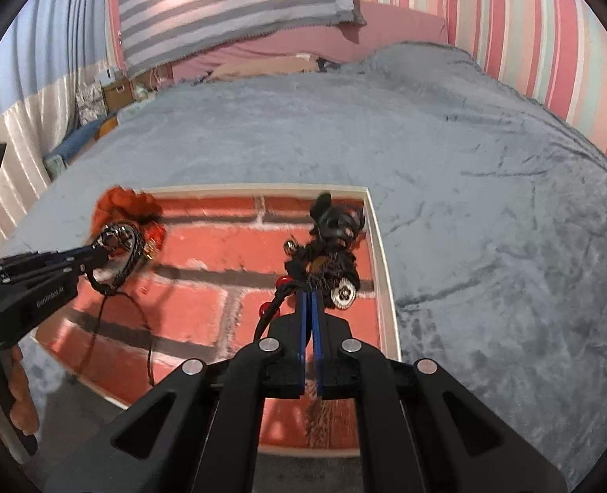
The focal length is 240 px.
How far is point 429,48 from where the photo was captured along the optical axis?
0.925 metres

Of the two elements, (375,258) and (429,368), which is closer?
(429,368)

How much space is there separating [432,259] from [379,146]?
257 millimetres

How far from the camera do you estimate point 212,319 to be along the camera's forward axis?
7.28 inches

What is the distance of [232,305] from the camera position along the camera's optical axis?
7.65 inches

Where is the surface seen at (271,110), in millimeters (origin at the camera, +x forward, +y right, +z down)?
(555, -84, -349)

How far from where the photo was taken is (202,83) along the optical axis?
3.494ft

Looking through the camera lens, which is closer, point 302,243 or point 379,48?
point 302,243

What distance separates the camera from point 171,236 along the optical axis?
0.829 feet

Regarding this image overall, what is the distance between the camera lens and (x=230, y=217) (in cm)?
27.3

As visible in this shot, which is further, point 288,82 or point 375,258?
point 288,82

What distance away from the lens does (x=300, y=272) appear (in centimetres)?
20.0

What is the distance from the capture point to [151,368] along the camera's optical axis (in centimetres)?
15.0

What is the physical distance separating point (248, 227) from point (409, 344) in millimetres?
196

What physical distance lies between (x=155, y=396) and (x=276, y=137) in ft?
1.470

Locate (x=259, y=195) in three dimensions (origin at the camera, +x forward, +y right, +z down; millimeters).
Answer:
(267, -50, -56)

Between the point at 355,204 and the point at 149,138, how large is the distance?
582 mm
